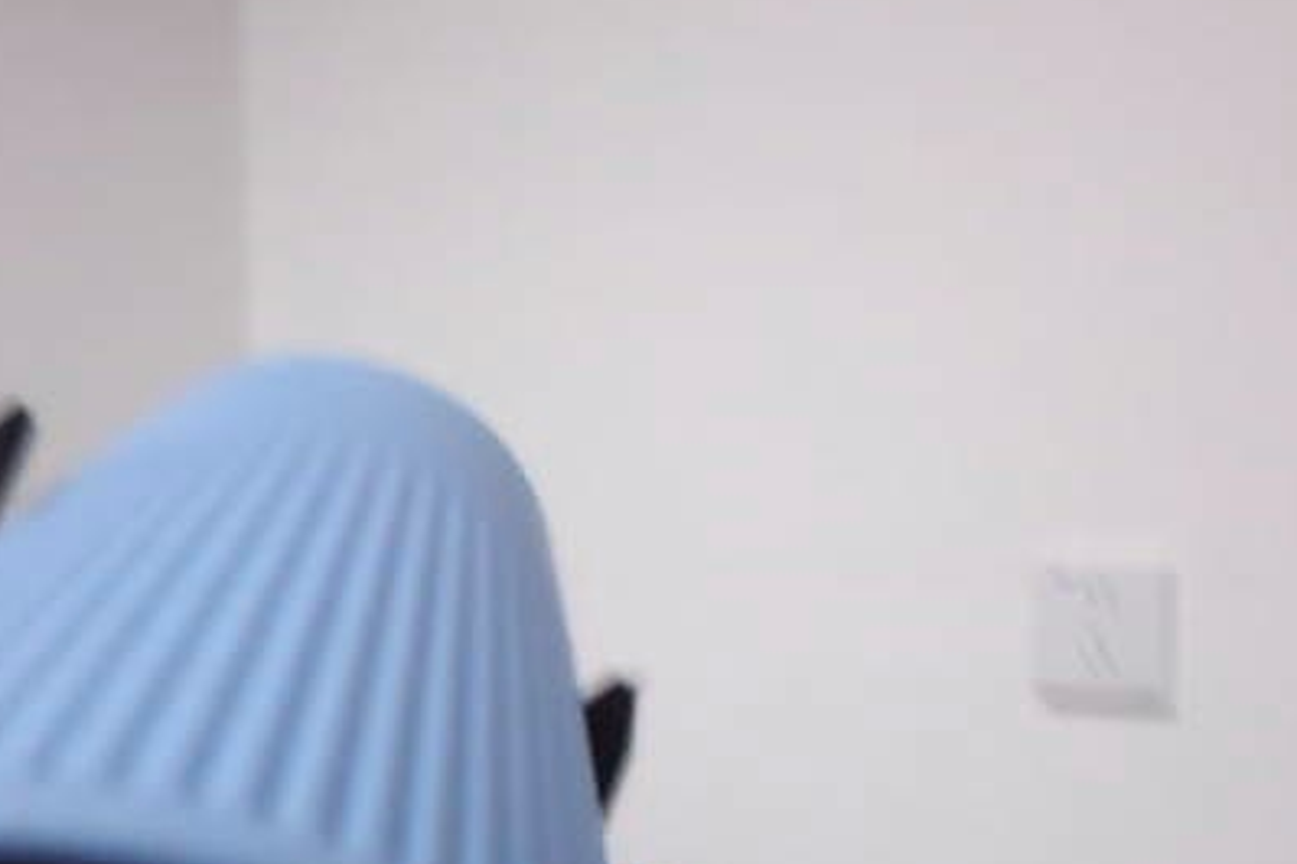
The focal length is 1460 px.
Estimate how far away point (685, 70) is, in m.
1.013
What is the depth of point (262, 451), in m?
0.141
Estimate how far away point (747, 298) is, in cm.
101.6
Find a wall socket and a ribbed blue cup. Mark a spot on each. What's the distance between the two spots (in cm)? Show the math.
Wall socket: at (1103, 637), depth ≈ 91.3 cm
Ribbed blue cup: at (246, 686), depth ≈ 9.7 cm
Offset across the image ≈ 31.9 cm
Depth offset = 91.3 − 9.7 = 81.6 cm
Straight-line distance = √(offset across the image² + depth offset²) = √(31.9² + 81.6²) = 87.6 cm
